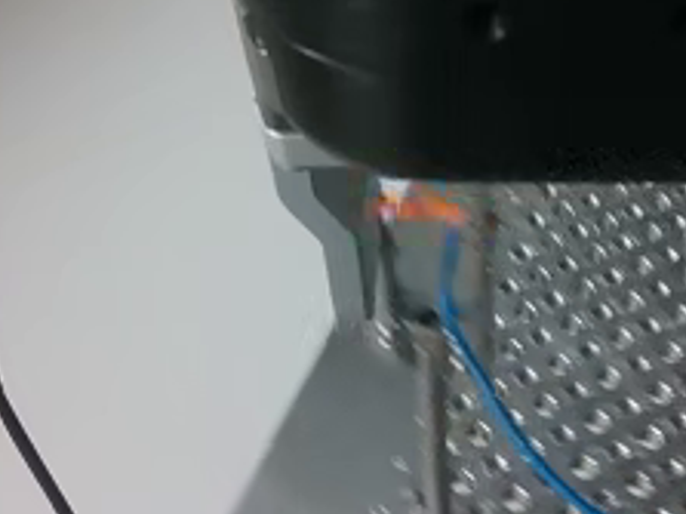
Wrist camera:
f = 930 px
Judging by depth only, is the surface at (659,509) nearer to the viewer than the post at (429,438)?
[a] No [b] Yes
a

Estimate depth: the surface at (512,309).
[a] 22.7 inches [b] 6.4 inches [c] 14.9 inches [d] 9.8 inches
c

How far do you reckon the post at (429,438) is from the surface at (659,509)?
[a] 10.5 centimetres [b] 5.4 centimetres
a

